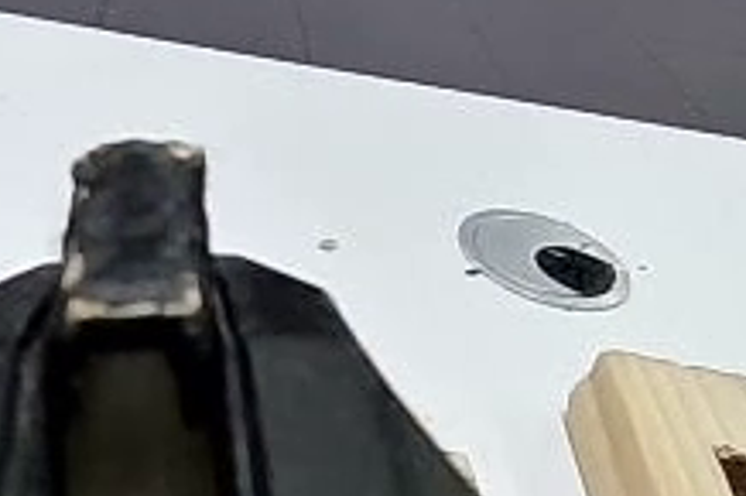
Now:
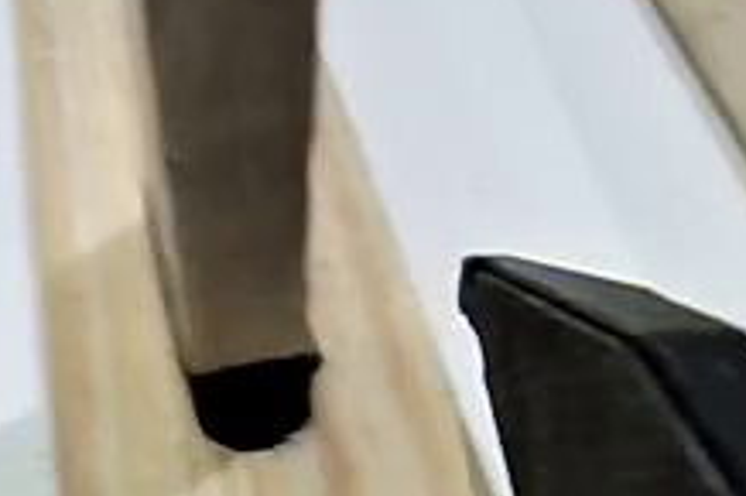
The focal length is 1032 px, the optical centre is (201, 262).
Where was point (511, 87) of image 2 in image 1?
out of view
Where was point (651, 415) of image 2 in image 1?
out of view
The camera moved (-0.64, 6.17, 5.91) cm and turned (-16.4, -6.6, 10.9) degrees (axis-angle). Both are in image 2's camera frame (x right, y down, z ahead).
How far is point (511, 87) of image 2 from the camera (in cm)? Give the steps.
Same point in image 1: out of view, so can't triangulate
Depth ~ 15.7 cm
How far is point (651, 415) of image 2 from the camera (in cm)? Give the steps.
Same point in image 1: out of view, so can't triangulate
Depth ~ 6.5 cm
